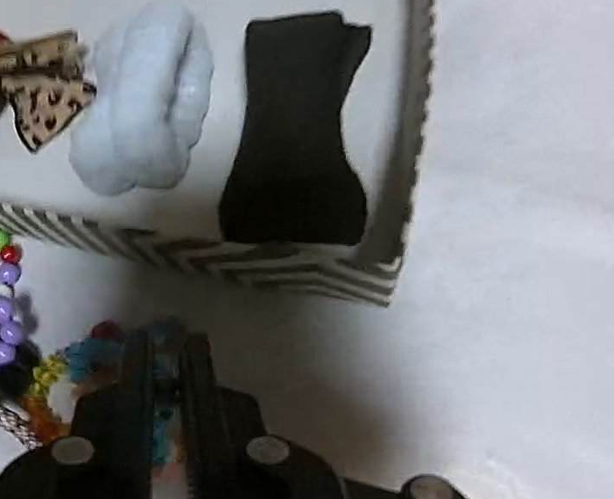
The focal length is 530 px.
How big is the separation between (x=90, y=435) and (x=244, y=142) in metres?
0.130

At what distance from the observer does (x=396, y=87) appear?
21.9 cm

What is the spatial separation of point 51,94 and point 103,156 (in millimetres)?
73

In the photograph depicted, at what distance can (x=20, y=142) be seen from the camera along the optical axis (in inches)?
9.11

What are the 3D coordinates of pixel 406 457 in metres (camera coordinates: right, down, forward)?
(0.035, 0.066, 0.160)

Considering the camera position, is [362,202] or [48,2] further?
[48,2]

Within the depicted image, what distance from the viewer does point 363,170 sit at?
203 mm

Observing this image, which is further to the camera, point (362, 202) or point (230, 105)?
point (230, 105)

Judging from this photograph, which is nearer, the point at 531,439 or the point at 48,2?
the point at 531,439

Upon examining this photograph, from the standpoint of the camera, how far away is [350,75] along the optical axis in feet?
0.676

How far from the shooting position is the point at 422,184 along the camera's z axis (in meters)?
0.201

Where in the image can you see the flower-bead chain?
(168, 428)

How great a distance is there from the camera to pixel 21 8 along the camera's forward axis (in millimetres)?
285

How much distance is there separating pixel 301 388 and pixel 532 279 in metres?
0.091

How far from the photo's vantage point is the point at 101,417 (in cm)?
8.4

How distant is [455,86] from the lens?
21.9 cm

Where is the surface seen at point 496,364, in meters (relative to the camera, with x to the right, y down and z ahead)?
(0.066, 0.039, 0.169)

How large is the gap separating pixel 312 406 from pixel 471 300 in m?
0.065
